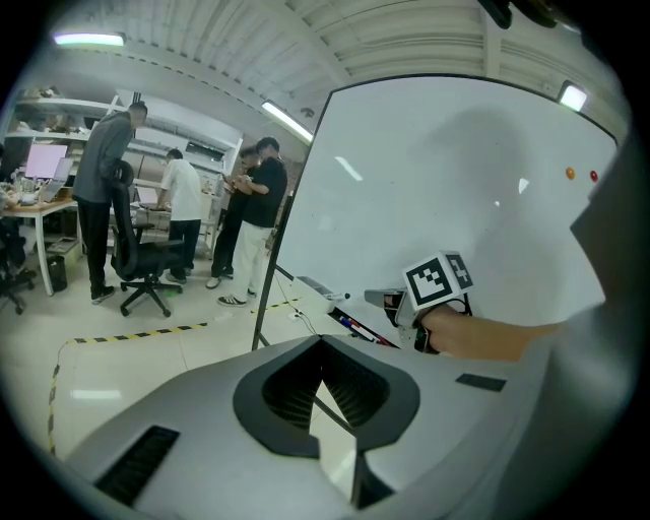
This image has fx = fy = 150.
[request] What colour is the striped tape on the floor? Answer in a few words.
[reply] Yellow and black
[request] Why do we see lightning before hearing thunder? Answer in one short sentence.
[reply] Light travels much faster than sound.
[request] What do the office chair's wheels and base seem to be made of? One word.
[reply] Plastic
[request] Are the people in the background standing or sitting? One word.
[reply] Standing
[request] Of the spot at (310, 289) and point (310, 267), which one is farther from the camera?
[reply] Point (310, 267)
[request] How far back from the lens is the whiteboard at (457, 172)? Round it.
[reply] 0.3 m
